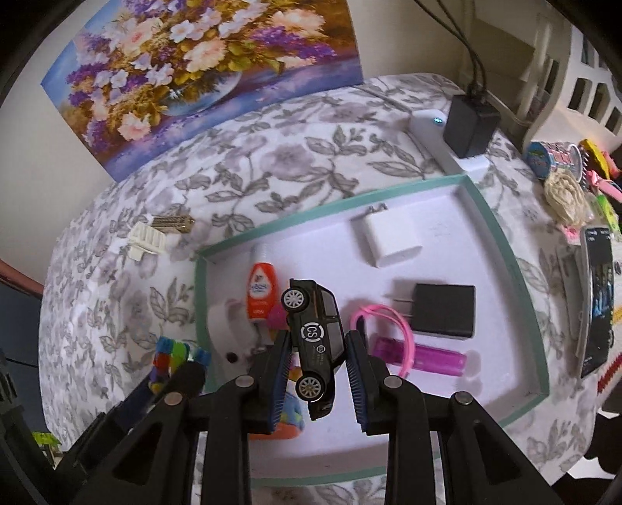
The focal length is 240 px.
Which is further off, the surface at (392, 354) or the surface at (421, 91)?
The surface at (421, 91)

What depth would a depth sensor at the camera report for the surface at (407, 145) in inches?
9.9 inches

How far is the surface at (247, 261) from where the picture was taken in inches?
9.3 inches

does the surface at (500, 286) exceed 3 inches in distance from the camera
Yes

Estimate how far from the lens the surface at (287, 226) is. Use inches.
8.7 inches

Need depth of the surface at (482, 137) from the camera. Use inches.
6.5 inches

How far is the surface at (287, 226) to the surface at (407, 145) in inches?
7.3 inches

